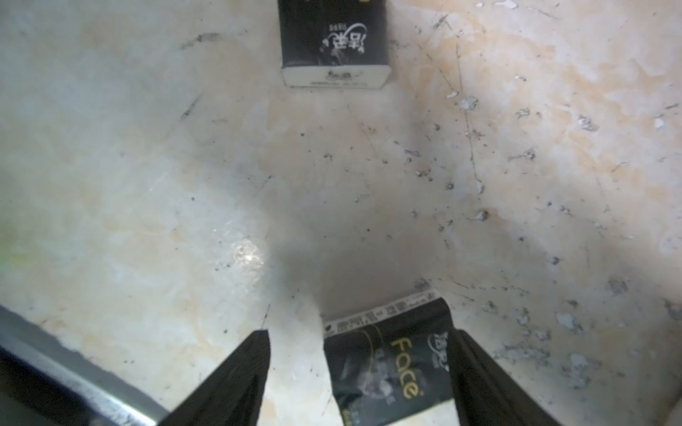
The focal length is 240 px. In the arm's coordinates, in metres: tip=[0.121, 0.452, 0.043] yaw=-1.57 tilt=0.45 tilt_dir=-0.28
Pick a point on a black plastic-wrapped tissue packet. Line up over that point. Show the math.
Black plastic-wrapped tissue packet: at (388, 368)
Where the gripper would land: (344, 320)
Gap right in the picture ≈ 0.019 m
Gap up in the picture ≈ -0.016 m
Picture right, in the arm's axes = (cos(yaw), sin(yaw)) = (cos(-1.57), sin(-1.57)) = (0.001, -1.000)
Picture up, in the arm's axes = (-sin(yaw), cos(yaw)) = (1.000, 0.001)
Move = gap right × picture right + gap up × picture up = 0.019 × (0.001, -1.000) + (-0.016) × (1.000, 0.001) = (-0.016, -0.019) m
New position = tip + move = (0.121, 0.452) + (-0.016, -0.019) = (0.105, 0.433) m
Length of the move = √((-0.016)² + (-0.019)²) = 0.025 m
Lined up already (within 0.02 m)? 0.025 ≥ 0.02, so no
